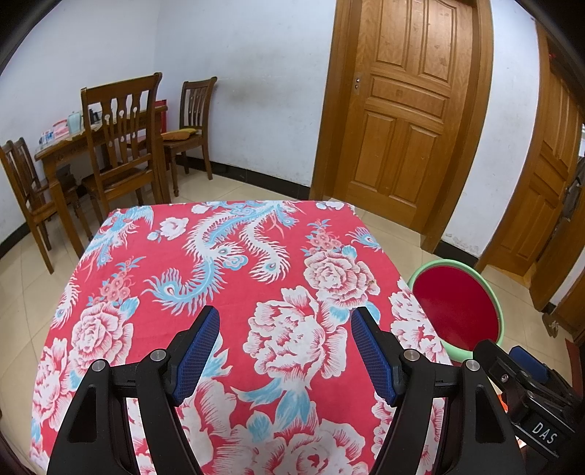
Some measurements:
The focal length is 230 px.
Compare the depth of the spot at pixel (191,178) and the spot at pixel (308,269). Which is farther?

The spot at pixel (191,178).

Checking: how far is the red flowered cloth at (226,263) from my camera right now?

33.1 centimeters.

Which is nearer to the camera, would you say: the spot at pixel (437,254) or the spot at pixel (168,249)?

The spot at pixel (168,249).

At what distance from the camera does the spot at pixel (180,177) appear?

188.5 centimeters.

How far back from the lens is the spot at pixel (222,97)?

146.7 centimeters.

